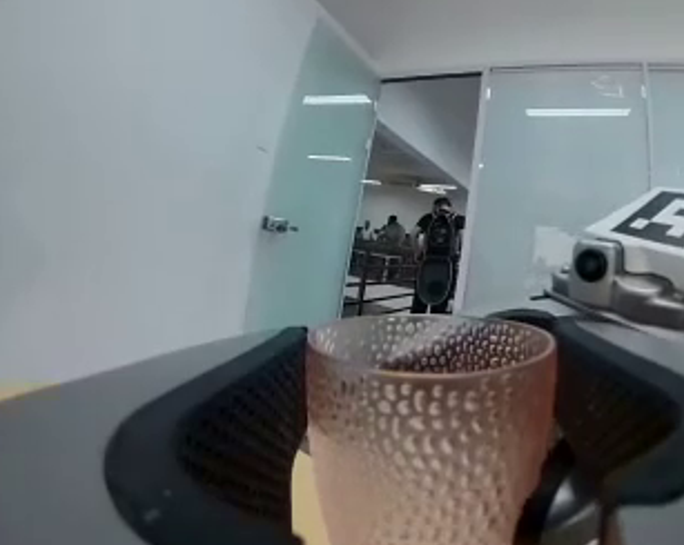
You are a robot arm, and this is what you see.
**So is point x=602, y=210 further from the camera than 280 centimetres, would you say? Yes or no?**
No.

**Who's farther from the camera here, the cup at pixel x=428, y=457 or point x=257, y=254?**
Point x=257, y=254.

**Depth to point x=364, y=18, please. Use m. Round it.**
2.23 metres.

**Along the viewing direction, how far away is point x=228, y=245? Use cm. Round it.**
178 centimetres.

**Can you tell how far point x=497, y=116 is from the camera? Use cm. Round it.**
185 centimetres.

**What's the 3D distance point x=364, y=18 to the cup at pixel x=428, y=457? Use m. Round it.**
3.00 metres.

